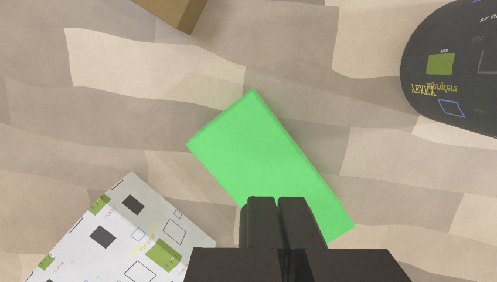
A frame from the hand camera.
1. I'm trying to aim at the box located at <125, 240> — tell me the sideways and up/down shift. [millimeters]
78 left, 34 down
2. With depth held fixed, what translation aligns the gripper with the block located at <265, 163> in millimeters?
2 left, 9 up
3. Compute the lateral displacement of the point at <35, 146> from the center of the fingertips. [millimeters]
150 left
